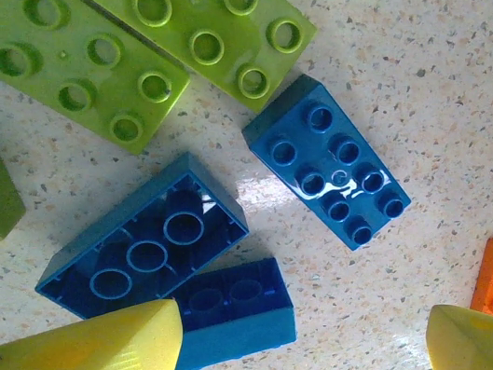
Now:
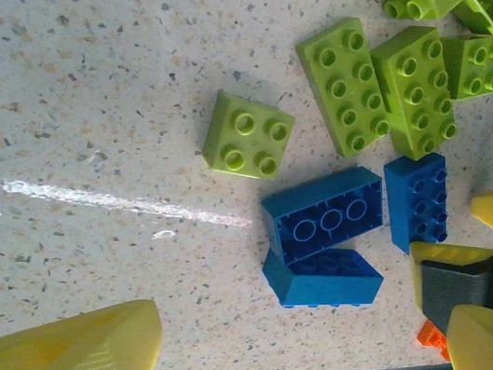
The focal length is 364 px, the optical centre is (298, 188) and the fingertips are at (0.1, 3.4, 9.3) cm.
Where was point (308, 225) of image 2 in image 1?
[113, 274]
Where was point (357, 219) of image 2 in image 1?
[194, 241]
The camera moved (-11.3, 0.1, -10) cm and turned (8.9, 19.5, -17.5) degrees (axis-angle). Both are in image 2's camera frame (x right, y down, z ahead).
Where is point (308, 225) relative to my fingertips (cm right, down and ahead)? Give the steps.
In image 1: (113, 274)
Lens distortion: small
With the camera's turn undone = (113, 274) rotated by (-8.9, -19.5, 17.5) degrees = (-136, 267)
Disparity in x = -136 − 308 = -444 px
Pixels from centre = -136 − 298 = -434 px
Depth = (focal length × move right − pixels from centre × move ahead) ÷ disparity = (364 × (-11.3) − (-434) × (-10)) ÷ (-444) = (-4113.2 − 4340) ÷ (-444) = -8453.2 ÷ (-444) = 19.0 cm
Right of the camera = (x − centre x) × depth ÷ focal length = (308 − 298) × 19.0 ÷ 364 = 0.5 cm
Down from the camera = (y − centre y) × depth ÷ focal length = (225 − 188) × 19.0 ÷ 364 = 1.9 cm
From the fingertips = (right, down, depth) − fingertips = (0.5, 1.9, 19.0) − (0.1, 3.4, 9.3) = (0.4, -1.5, 9.7) cm
Between the fingers? no
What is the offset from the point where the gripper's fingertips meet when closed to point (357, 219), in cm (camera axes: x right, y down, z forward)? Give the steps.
In image 1: (194, 241)
Lens distortion: small
With the camera's turn undone = (194, 241) rotated by (-8.9, -19.5, 17.5) degrees = (10, 252)
Disparity in x = 10 − 357 = -347 px
Pixels from centre = 10 − 298 = -288 px
Depth = (focal length × move right − pixels from centre × move ahead) ÷ disparity = (364 × (-11.3) − (-288) × (-10)) ÷ (-347) = (-4113.2 − 2880) ÷ (-347) = -6993.2 ÷ (-347) = 20.2 cm
Right of the camera = (x − centre x) × depth ÷ focal length = (357 − 298) × 20.2 ÷ 364 = 3.3 cm
Down from the camera = (y − centre y) × depth ÷ focal length = (219 − 188) × 20.2 ÷ 364 = 1.7 cm
From the fingertips = (right, down, depth) − fingertips = (3.3, 1.7, 20.2) − (0.1, 3.4, 9.3) = (3.2, -1.7, 10.9) cm
Between the fingers? no
